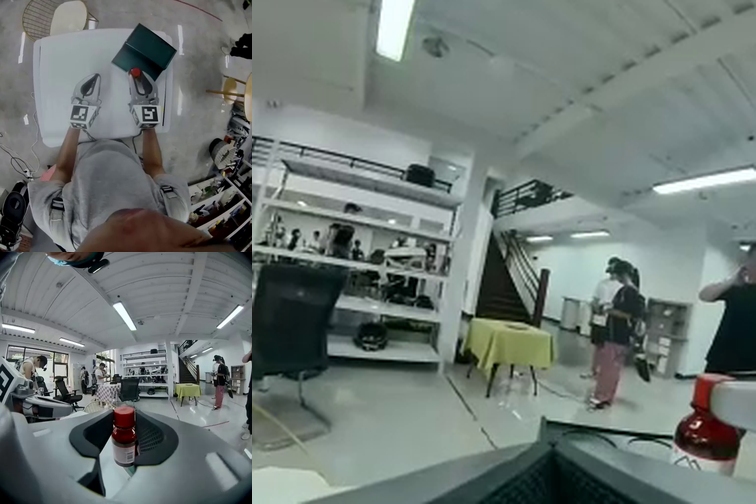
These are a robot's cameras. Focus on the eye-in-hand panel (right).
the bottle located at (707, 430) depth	0.4 ft.
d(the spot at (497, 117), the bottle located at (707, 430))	12.2 ft.
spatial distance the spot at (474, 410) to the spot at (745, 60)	11.3 ft.
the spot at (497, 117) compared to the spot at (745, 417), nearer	The spot at (745, 417).
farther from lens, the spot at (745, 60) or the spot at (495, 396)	The spot at (495, 396).
